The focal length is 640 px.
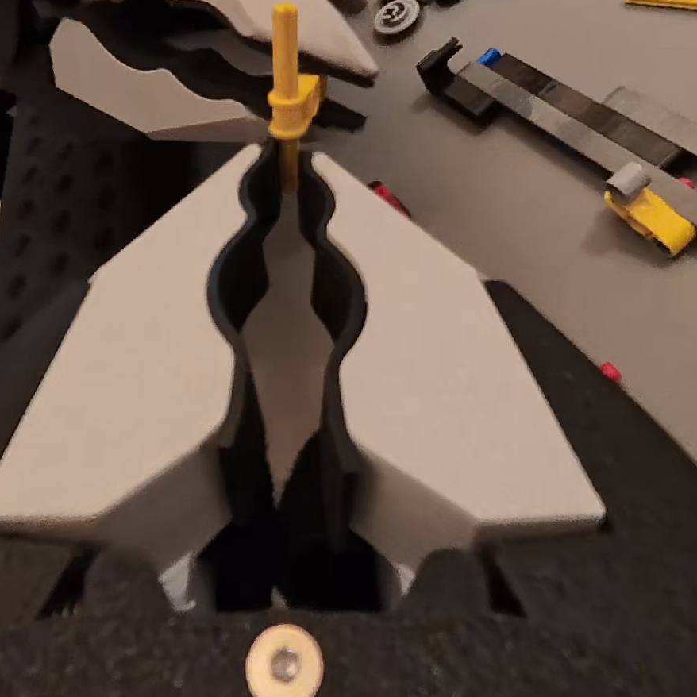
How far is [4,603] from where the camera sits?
0.198 feet

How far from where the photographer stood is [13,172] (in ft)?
0.932

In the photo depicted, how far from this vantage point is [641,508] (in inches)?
2.83

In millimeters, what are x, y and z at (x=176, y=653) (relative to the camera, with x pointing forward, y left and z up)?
(55, 14, -23)

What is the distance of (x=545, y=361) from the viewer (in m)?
0.086

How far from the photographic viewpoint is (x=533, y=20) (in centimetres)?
21.2

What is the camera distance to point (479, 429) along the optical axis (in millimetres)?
78

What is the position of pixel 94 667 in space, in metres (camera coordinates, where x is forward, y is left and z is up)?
(0.054, 0.020, -0.024)

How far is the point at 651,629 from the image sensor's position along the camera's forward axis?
0.064m

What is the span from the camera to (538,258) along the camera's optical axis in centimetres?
18.3

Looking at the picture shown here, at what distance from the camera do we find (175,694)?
53 mm
